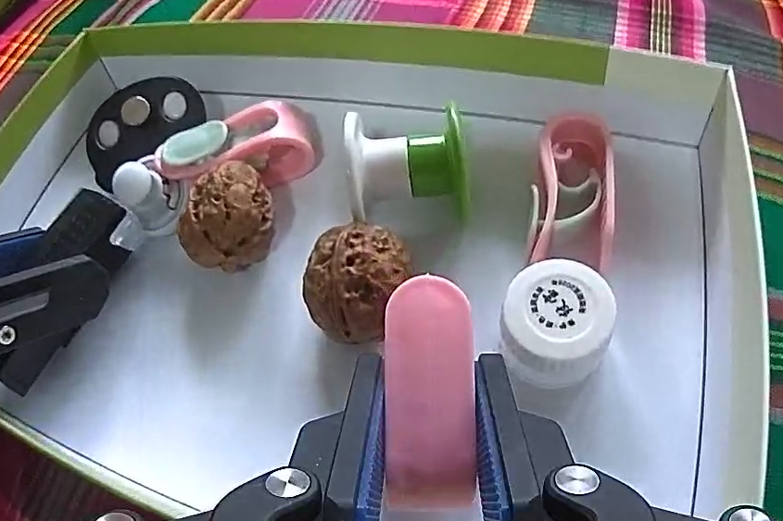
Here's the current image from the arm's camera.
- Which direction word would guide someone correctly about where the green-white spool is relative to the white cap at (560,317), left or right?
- Left.
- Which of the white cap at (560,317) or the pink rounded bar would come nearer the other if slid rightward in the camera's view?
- The pink rounded bar.
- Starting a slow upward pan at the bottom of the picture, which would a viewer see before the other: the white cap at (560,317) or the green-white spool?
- The white cap.
